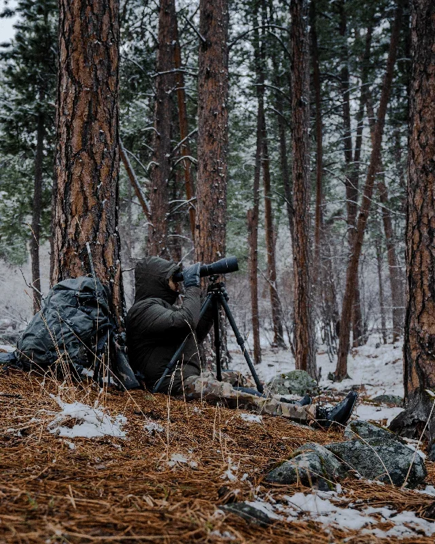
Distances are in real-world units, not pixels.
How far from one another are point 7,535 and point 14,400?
157 cm

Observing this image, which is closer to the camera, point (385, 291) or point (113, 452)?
point (113, 452)

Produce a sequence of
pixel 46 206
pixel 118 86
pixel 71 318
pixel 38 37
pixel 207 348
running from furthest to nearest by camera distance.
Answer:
pixel 46 206, pixel 38 37, pixel 207 348, pixel 118 86, pixel 71 318

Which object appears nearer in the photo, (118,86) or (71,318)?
(71,318)

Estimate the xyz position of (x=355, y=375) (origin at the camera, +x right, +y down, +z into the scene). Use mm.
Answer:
(3747, 2822, 11703)

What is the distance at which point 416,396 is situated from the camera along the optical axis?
3.89 meters

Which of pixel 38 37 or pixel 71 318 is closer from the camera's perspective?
pixel 71 318

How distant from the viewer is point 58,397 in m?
2.52

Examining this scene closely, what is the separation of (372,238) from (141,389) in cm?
1570

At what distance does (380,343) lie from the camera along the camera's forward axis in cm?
1606

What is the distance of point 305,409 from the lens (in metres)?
3.54

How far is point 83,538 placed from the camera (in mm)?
1152

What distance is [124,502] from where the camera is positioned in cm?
142

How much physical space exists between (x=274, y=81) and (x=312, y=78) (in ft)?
4.83

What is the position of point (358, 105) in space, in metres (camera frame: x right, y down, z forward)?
(4.72, -5.56, 14.38)

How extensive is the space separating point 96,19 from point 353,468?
3856 mm

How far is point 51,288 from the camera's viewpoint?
134 inches

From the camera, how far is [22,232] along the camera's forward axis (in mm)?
14883

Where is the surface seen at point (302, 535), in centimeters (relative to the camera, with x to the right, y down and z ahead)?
(26, 81, 132)

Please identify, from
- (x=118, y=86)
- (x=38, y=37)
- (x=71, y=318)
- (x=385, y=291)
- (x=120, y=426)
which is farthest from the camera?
(x=385, y=291)

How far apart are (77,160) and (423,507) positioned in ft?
10.9

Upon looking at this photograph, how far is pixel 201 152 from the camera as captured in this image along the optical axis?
22.3ft

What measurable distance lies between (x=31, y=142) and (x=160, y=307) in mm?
10927
